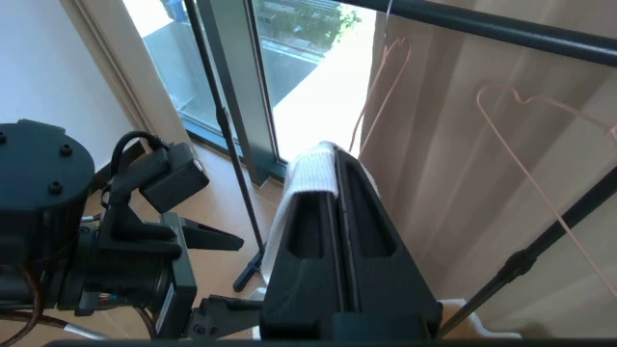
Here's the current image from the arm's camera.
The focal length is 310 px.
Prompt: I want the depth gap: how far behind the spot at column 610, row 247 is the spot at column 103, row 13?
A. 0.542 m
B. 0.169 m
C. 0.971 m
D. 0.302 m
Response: A

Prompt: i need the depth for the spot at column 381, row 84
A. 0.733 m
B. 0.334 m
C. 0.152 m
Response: A

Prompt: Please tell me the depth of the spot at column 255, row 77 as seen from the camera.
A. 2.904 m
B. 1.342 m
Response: B

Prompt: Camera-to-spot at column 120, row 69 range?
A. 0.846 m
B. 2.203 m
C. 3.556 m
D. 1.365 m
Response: D

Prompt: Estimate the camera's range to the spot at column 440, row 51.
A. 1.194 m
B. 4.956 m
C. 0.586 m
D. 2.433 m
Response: C

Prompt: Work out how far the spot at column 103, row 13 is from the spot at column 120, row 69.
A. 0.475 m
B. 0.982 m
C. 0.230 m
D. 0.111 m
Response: C

